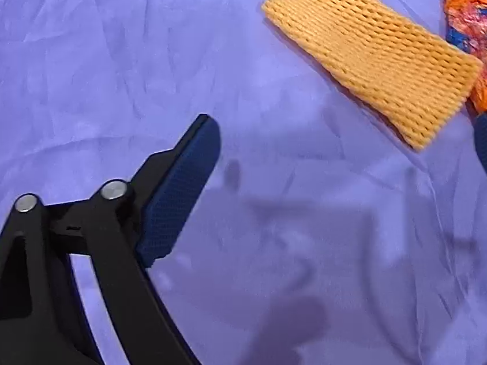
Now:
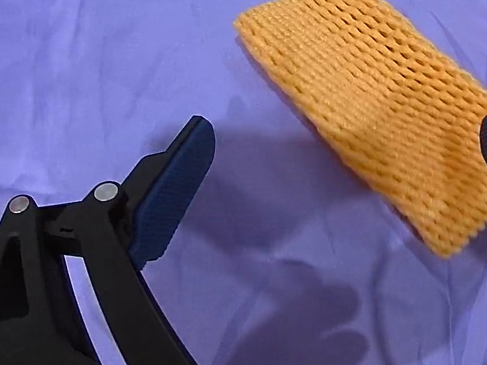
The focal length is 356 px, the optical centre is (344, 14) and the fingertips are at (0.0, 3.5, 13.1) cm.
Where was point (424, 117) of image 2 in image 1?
[392, 56]
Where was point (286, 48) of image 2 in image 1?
[297, 18]
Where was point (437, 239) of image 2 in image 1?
[412, 132]
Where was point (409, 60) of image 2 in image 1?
[378, 21]
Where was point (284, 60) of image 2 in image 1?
[296, 24]
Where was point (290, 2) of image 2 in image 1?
out of view
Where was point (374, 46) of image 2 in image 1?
[354, 15]
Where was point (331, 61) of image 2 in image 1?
[327, 25]
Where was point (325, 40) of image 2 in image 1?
[321, 13]
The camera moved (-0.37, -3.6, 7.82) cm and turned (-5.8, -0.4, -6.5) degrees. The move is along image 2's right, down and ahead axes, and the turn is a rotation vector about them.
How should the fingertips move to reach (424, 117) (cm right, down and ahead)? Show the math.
Same point in image 1: (392, 56)
Lens distortion: small
Without the rotation = (392, 56) rotated by (5.8, 0.4, 6.5) degrees = (391, 25)
Shift in y = 25 - 117 = -92 px
Pixels from centre = 25 - 14 = 11 px
Depth = (focal length * move down - pixels from centre * move ahead) / shift = (356 * (-3.6) - 11 * 7.82) / (-92) = (-1281.6 - 86.02) / (-92) = -1367.62 / (-92) = 14.9 cm
Right of the camera: about 3.5 cm
Down from the camera: about 4.5 cm
Offset = (right, down, depth) - fingertips = (3.5, 4.5, 14.9) - (0.0, 3.5, 13.1) = (3.5, 1.0, 1.8) cm
Would closing now pinch that exact spot? maybe
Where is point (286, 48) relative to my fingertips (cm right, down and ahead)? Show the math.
Same point in image 1: (297, 18)
Lens distortion: small
Without the rotation = (297, 18) rotated by (5.8, 0.4, 6.5) degrees = (301, -23)
Shift in y = -23 - 48 = -71 px
Pixels from centre = -23 - 14 = -37 px
Depth = (focal length * move down - pixels from centre * move ahead) / shift = (356 * (-3.6) - (-37) * 7.82) / (-71) = (-1281.6 - (-289.34)) / (-71) = -992.26 / (-71) = 14.0 cm
Right of the camera = (x - centre x) * depth / focal length = (286 - 344) * 14.0 / 356 = -2.3 cm
Down from the camera = (y - centre y) * depth / focal length = (48 - 14) * 14.0 / 356 = 1.3 cm
Offset = (right, down, depth) - fingertips = (-2.3, 1.3, 14.0) - (0.0, 3.5, 13.1) = (-2.3, -2.2, 0.9) cm
Would closing now pinch that exact spot? no
